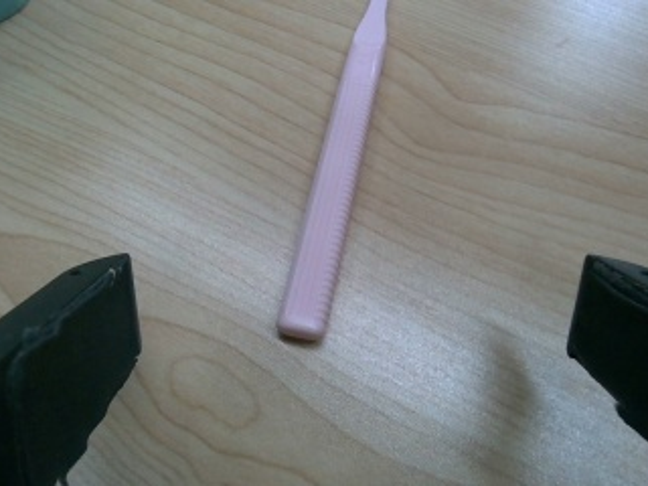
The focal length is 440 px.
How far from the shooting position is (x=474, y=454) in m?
0.103

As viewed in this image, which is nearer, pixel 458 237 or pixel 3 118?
pixel 458 237

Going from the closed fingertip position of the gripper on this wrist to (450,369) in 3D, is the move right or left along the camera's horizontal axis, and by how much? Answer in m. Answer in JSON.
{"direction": "right", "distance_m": 0.026}

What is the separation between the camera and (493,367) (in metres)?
0.112

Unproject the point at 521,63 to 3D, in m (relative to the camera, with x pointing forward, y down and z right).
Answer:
(0.160, -0.065, 0.071)

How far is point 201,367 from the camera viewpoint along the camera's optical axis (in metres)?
0.112

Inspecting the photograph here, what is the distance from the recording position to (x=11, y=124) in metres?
0.148

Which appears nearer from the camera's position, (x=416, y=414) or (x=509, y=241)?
(x=416, y=414)

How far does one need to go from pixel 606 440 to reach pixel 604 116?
0.103 metres

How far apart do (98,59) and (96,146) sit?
0.042 meters

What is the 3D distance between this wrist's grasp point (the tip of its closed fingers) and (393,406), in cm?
3.6

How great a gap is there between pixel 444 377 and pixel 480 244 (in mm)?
40

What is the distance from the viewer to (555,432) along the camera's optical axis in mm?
106

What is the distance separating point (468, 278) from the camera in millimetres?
123

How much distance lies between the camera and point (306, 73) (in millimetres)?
158

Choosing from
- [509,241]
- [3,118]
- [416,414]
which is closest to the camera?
[416,414]

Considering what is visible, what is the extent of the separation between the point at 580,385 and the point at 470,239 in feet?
0.150

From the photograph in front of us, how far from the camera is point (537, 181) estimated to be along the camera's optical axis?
137mm

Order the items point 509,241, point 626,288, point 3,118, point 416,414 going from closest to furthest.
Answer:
point 626,288
point 416,414
point 509,241
point 3,118

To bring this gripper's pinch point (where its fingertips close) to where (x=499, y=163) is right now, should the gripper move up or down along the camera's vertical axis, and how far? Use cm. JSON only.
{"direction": "up", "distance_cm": 3.2}

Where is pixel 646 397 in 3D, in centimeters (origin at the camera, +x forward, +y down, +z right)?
(7.0, 2.4, 5.0)

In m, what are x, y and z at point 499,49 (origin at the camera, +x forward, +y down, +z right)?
(0.163, -0.071, 0.065)

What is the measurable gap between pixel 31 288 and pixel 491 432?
12.7 cm

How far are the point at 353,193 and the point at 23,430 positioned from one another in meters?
0.098

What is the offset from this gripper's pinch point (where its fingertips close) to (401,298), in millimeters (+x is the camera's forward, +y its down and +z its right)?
(8, 9, 15)

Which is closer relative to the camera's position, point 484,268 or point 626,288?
point 626,288

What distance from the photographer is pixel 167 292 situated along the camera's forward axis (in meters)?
0.121
